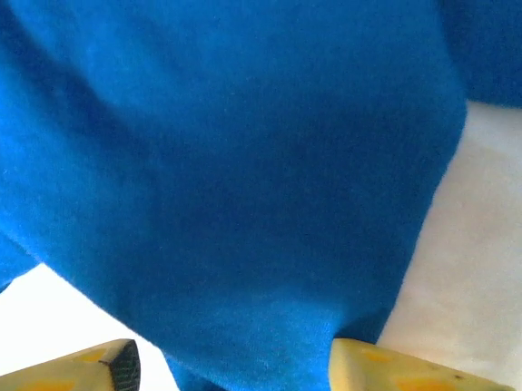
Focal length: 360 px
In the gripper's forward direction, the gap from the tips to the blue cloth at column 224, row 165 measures 0.8 centimeters.
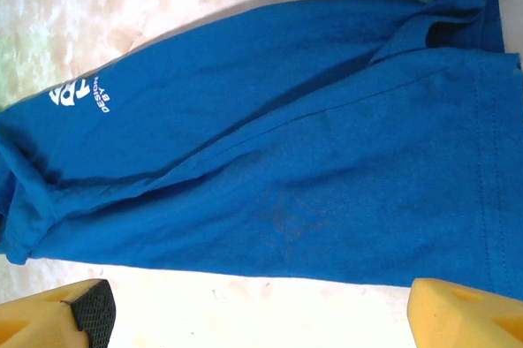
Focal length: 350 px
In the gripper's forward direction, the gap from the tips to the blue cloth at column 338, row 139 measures 11.0 centimeters.
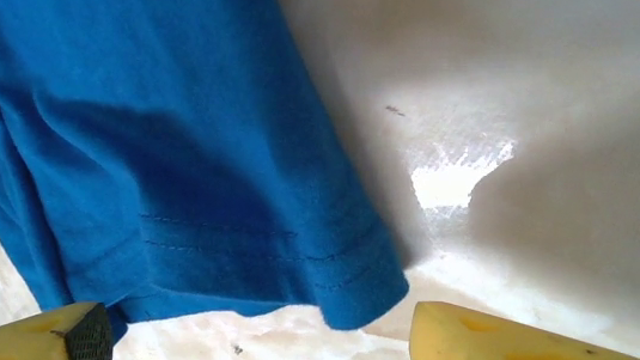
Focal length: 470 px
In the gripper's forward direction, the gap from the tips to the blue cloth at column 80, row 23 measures 7.5 centimeters.
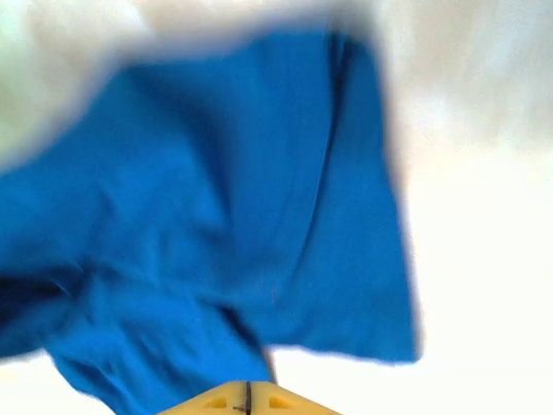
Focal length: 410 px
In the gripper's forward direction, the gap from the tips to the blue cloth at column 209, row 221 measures 15.5 centimeters.
